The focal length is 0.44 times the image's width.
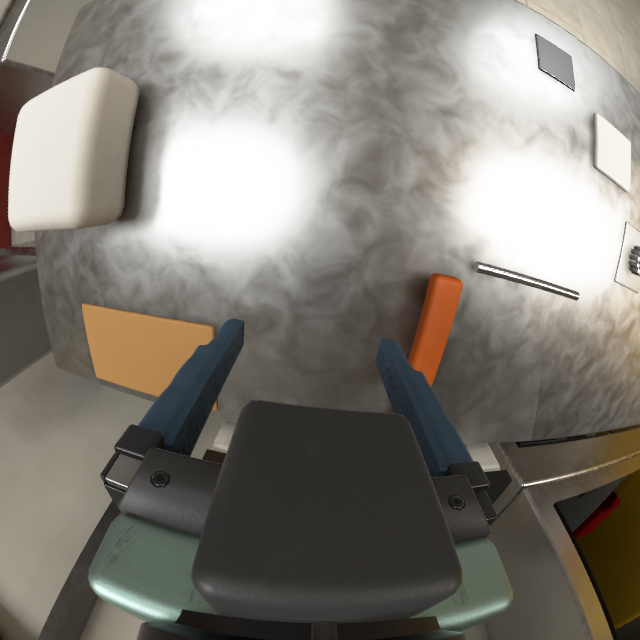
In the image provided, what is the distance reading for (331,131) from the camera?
31.4 cm

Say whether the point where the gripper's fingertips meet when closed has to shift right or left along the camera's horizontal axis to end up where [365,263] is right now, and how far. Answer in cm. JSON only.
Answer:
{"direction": "right", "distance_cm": 6.7}

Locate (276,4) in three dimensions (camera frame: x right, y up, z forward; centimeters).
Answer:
(-6.5, 47.3, 23.1)

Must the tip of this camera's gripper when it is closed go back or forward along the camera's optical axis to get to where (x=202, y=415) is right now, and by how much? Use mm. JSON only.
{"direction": "back", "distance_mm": 72}

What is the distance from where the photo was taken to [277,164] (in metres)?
0.333

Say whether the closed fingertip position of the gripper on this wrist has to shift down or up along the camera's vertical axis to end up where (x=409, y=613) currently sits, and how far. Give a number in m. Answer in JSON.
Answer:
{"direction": "down", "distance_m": 0.025}

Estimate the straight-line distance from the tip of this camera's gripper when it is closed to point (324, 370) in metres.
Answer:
0.280

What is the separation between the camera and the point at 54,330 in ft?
1.469

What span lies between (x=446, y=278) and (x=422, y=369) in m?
0.134

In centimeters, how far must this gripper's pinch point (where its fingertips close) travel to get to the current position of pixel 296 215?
24.4

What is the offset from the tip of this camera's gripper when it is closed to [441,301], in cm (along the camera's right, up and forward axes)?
(16.4, 3.7, 18.2)

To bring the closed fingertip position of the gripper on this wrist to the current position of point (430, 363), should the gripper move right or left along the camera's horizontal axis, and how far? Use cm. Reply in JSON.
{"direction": "right", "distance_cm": 16.3}

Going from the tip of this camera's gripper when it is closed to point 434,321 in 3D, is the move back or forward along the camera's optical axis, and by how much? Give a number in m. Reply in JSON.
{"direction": "forward", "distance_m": 0.192}

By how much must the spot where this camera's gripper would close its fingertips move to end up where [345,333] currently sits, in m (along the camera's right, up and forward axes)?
(0.042, -0.007, 0.247)

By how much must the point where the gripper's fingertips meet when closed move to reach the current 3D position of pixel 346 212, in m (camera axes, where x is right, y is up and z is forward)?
(0.040, 0.154, 0.186)

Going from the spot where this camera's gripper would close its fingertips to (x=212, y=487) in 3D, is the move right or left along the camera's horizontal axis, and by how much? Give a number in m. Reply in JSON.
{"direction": "left", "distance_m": 0.018}

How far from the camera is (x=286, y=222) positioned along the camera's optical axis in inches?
14.24

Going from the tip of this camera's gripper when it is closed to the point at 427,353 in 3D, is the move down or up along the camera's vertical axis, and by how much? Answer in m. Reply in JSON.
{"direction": "down", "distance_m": 0.034}

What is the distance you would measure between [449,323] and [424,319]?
0.119 ft
